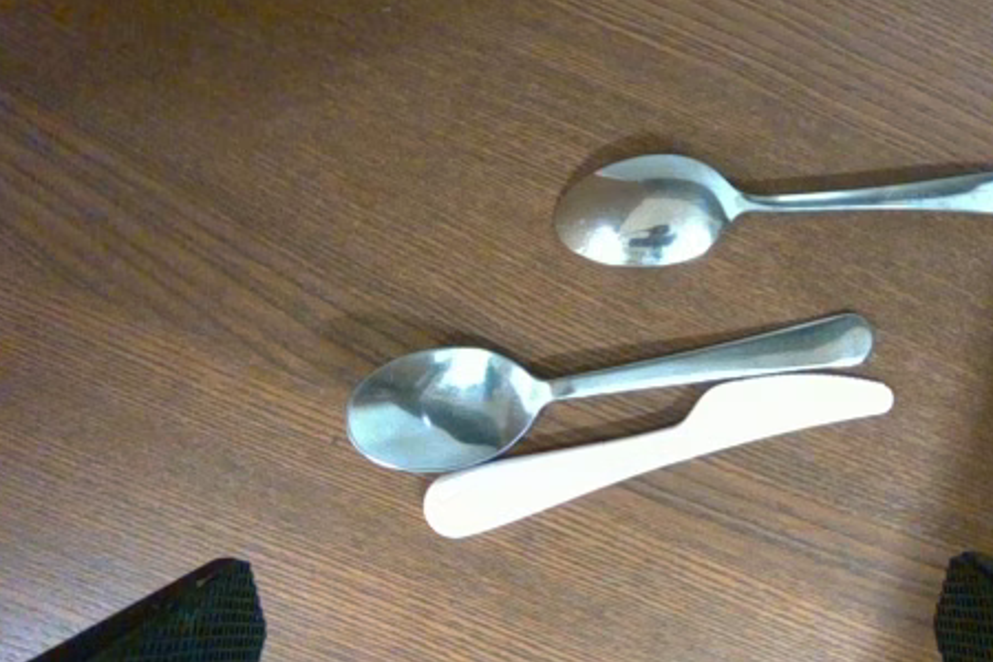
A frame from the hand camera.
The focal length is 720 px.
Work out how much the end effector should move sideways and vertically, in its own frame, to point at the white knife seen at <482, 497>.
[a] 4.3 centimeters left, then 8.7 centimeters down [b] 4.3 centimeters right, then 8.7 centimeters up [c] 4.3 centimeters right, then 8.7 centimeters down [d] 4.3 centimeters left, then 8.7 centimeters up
a
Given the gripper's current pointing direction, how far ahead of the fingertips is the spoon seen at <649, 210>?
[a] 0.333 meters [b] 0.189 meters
b
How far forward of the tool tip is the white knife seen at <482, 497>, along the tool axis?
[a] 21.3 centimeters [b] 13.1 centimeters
b
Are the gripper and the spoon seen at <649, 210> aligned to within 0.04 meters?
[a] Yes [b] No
a
